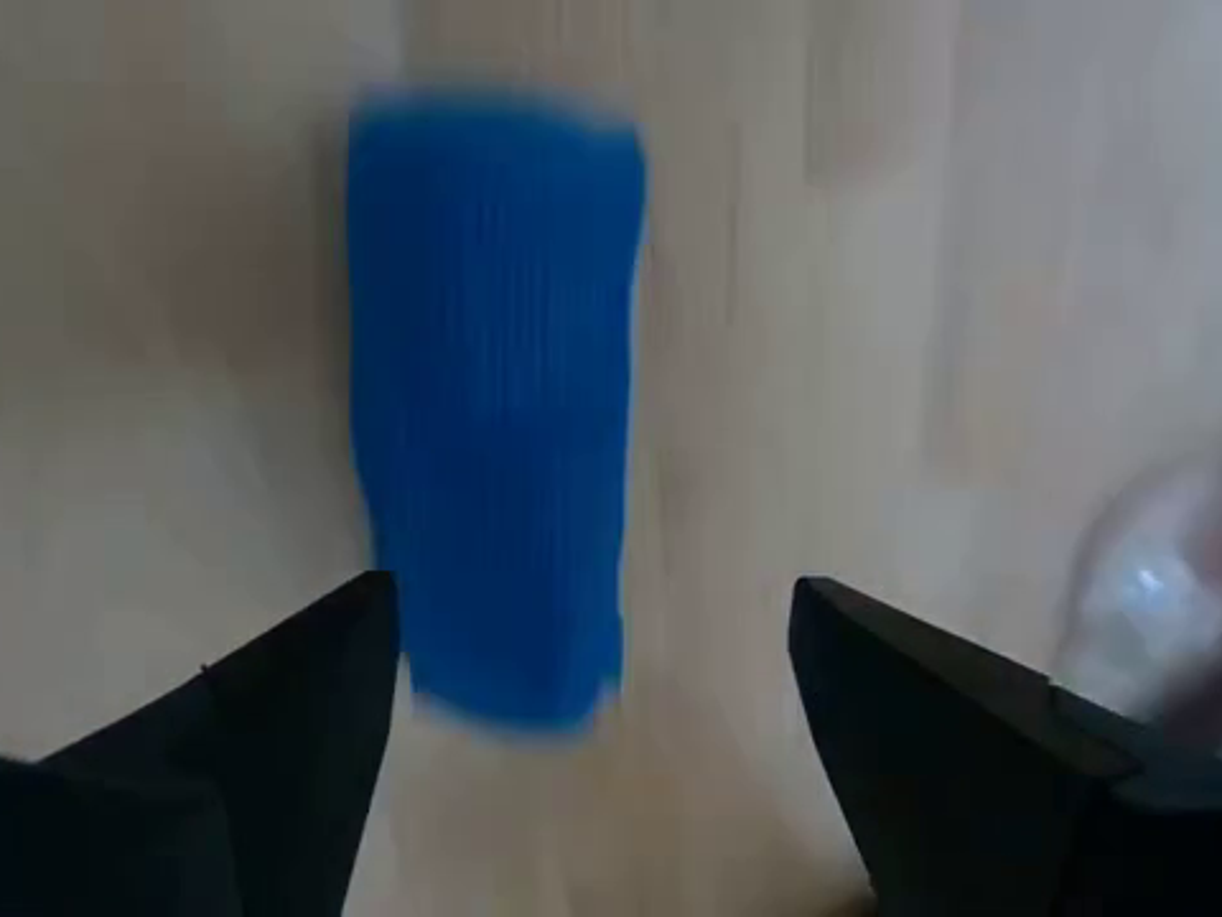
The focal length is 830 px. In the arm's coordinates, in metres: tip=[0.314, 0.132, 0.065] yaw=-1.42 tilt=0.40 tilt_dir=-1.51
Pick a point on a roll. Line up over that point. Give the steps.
Roll: pixel (492, 406)
Going straight down, the gripper lands at: (494, 492)
Offset right in the image ≈ 0.000 m
Offset up in the image ≈ 0.015 m
Image right, in the arm's axes = (cos(yaw), sin(yaw)) = (cos(-1.42), sin(-1.42)) = (0.150, -0.989)
Image up, in the arm's axes = (-sin(yaw), cos(yaw)) = (0.989, 0.150)
Move = offset right × image right + offset up × image up = 0.000 × (0.150, -0.989) + 0.015 × (0.989, 0.150) = (0.015, 0.002) m
New position = tip + move = (0.314, 0.132) + (0.015, 0.002) = (0.329, 0.134) m
Length of the move = √(0.015² + 0.002²) = 0.015 m
Lined up to begin with (within 0.02 m)? 0.015 < 0.02, so yes
